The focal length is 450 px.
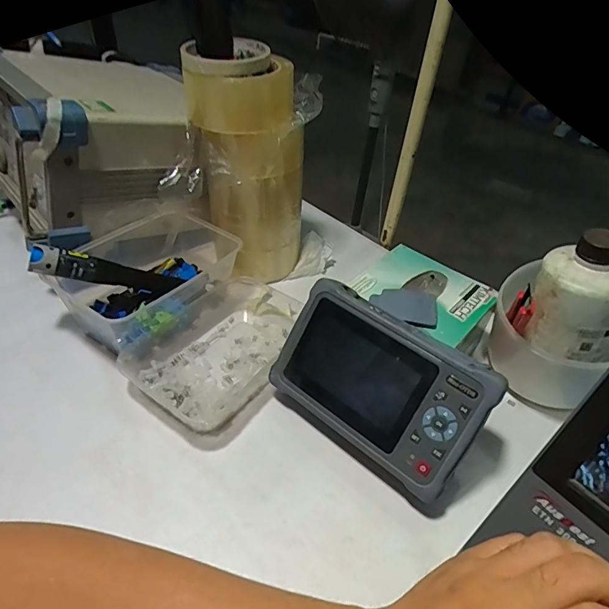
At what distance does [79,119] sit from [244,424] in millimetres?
330

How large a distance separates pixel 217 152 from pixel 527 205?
2.390 metres

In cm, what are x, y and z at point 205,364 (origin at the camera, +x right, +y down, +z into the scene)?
(-9.8, 5.9, 44.1)

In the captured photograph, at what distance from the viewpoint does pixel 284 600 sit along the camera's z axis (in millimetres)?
252

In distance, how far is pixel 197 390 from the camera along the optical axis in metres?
0.411

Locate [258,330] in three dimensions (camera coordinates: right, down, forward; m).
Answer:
(-0.050, 0.028, 0.488)

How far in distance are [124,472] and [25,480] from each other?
0.240 feet

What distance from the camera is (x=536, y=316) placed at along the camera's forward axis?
0.385 meters

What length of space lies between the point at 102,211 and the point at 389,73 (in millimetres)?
1220

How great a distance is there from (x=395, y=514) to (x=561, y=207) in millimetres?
2428

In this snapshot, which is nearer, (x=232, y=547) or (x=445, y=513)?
(x=232, y=547)

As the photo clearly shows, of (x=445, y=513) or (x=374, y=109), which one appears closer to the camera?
(x=445, y=513)

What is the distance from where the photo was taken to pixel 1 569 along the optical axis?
22.7cm

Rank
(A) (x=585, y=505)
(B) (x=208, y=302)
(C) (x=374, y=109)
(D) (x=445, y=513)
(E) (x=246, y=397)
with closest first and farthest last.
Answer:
(A) (x=585, y=505), (D) (x=445, y=513), (E) (x=246, y=397), (B) (x=208, y=302), (C) (x=374, y=109)

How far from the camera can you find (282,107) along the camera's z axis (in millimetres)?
446

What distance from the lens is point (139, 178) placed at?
0.482 meters

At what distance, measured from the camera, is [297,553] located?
0.317 metres

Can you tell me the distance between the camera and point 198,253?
1.929ft

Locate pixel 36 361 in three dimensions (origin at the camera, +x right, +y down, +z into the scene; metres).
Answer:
(-0.263, 0.056, 0.438)

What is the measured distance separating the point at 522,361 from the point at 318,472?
217 mm

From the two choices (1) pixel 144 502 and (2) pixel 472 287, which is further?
(2) pixel 472 287

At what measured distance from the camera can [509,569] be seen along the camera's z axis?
22.0 cm

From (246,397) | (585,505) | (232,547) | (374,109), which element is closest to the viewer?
(585,505)
